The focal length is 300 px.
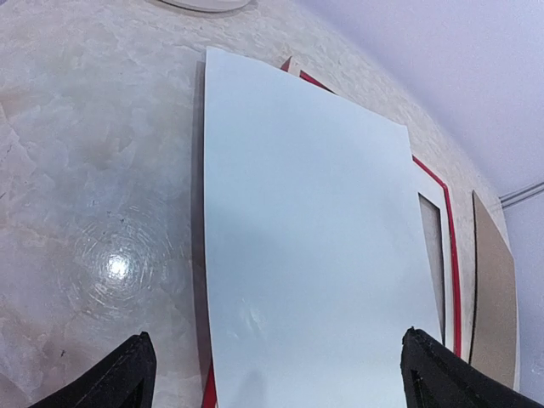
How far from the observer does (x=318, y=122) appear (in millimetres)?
289

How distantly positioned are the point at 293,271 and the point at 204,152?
0.357 feet

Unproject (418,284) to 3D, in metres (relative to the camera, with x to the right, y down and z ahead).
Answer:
(0.163, 0.089, 0.300)

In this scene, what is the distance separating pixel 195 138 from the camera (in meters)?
0.225

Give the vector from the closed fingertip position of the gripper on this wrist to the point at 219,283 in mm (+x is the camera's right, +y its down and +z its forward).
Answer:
(-35, -1, 89)

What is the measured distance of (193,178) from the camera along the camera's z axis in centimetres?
21.2

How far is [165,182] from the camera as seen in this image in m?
0.199

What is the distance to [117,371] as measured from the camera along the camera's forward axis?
0.227ft

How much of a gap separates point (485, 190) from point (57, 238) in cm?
86.4

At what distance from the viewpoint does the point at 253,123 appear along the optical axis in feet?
0.810

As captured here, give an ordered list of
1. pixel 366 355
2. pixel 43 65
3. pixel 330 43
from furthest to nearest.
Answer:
pixel 330 43, pixel 366 355, pixel 43 65

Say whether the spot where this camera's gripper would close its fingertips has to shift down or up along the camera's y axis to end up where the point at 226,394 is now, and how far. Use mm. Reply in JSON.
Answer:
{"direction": "down", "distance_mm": 61}

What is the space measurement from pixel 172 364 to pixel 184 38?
0.919 ft

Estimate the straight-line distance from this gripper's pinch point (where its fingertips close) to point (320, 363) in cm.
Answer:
12.8

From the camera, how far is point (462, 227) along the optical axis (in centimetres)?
46.8

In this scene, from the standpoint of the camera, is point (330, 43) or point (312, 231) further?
point (330, 43)

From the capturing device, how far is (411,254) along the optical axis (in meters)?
0.307

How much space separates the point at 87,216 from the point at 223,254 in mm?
92

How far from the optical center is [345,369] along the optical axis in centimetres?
20.9

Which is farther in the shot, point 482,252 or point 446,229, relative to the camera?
point 482,252

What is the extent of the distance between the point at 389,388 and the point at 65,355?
26.1cm

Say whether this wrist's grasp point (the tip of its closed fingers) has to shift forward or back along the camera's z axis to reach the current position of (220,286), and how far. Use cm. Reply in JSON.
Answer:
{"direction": "forward", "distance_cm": 8.8}

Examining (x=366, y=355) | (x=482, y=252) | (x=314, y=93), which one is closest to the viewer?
(x=366, y=355)

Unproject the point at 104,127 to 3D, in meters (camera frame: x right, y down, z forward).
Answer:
(-0.119, -0.055, 0.185)

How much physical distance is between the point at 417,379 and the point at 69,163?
0.707 feet

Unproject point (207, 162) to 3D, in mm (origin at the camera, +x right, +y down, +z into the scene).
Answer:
(-47, -30, 213)

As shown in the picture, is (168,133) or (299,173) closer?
(168,133)
